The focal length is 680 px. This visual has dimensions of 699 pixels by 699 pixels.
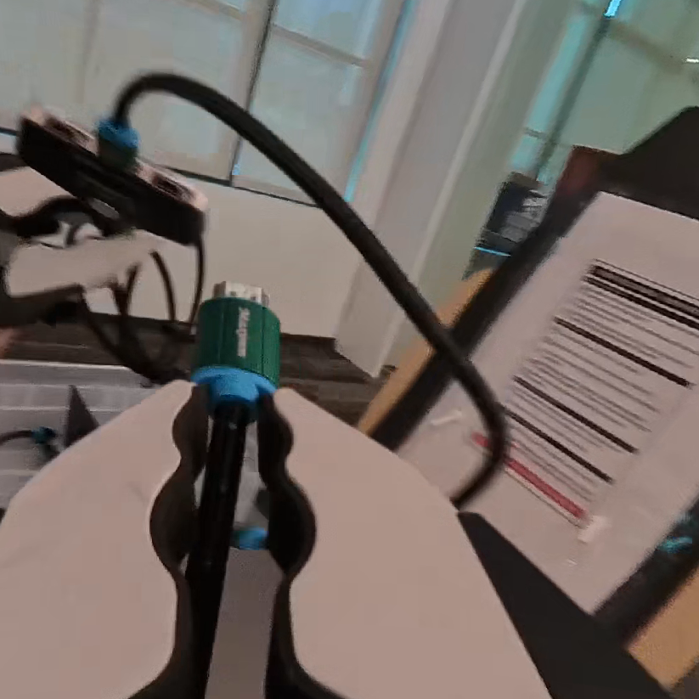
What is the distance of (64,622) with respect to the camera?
70mm

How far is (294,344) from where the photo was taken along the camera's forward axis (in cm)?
396.1

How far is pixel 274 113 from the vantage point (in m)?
3.457

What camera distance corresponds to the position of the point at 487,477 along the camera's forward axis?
0.444m

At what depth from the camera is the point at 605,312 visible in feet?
1.895
